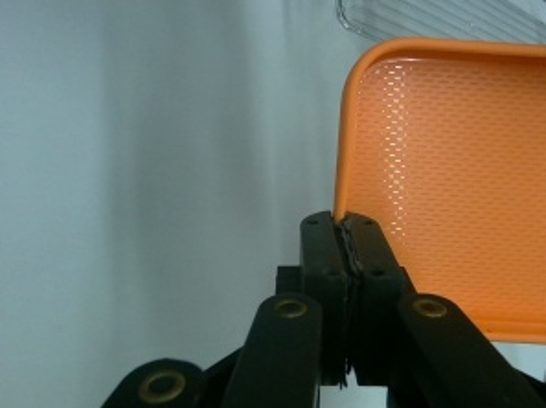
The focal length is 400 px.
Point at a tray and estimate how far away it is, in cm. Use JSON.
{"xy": [517, 175], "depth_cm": 9.2}
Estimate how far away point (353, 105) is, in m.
0.082
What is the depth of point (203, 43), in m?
0.182
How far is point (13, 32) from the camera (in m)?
0.144
